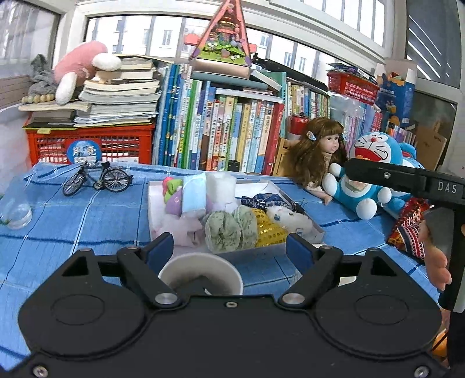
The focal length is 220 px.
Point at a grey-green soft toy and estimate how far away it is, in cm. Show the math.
Pixel: (243, 214)
Opposite edges: (242, 205), (250, 247)
Apparent span = √((250 − 242)² + (247 − 205)²) = 43 px
True span ≈ 6.7 cm
Depth = focal length × true span / apparent span = 220 × 6.7 / 43 = 34.3 cm
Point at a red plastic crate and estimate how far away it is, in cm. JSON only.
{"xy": [348, 84], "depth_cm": 67.2}
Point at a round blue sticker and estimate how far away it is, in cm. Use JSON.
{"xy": [84, 150], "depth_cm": 46.8}
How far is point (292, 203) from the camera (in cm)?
45.7
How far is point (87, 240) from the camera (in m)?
0.292
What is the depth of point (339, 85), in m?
0.698
